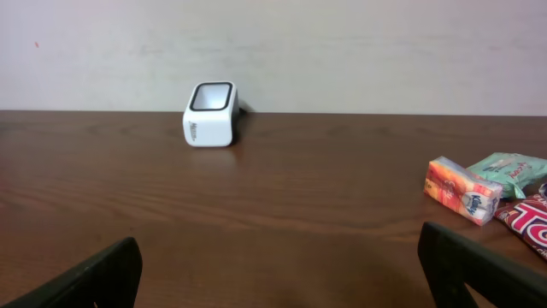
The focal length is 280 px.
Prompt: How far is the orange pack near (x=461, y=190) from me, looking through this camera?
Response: 30.8 centimeters

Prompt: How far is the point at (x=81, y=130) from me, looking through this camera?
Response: 60.1 centimeters

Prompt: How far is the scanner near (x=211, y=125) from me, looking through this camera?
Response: 46.4 centimeters

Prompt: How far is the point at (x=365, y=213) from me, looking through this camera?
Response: 34.1 centimeters

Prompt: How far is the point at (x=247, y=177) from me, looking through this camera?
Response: 42.1 centimeters

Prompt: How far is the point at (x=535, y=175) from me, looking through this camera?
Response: 33.2 centimeters

